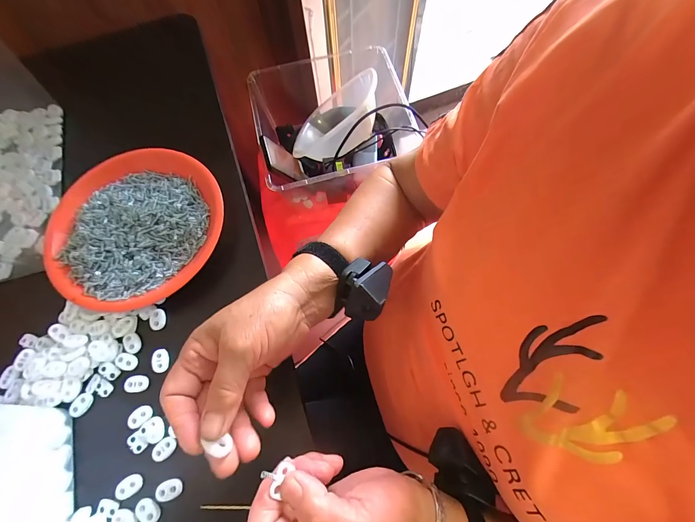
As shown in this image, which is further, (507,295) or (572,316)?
(507,295)

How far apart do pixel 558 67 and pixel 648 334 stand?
148 millimetres

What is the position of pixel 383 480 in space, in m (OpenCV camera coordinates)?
(0.025, 0.149, 0.206)

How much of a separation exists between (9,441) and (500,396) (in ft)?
1.33

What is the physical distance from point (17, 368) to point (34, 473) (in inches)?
4.22

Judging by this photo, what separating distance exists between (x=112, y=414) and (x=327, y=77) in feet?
2.31

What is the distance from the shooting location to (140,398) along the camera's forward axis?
0.999 feet

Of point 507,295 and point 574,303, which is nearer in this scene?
point 574,303

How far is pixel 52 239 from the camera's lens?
0.34 m

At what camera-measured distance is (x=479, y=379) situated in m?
0.21

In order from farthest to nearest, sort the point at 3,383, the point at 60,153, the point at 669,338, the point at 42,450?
the point at 60,153 > the point at 3,383 > the point at 42,450 > the point at 669,338

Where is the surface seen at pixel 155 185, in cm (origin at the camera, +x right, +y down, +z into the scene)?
(-23.0, -9.1, 36.3)

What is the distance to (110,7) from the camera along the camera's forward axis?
0.50 metres

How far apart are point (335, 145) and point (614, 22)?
48.4cm

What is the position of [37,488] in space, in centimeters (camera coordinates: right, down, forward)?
(-27.0, 19.7, 26.4)

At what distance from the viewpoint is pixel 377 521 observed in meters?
0.17

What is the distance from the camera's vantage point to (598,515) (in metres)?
0.16

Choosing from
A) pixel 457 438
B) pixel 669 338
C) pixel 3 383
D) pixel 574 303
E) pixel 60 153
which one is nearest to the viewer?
pixel 669 338

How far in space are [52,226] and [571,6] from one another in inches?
19.72

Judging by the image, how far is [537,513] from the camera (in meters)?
0.19

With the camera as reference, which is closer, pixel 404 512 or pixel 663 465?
pixel 663 465

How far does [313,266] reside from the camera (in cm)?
26.0

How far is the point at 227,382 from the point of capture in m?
0.20
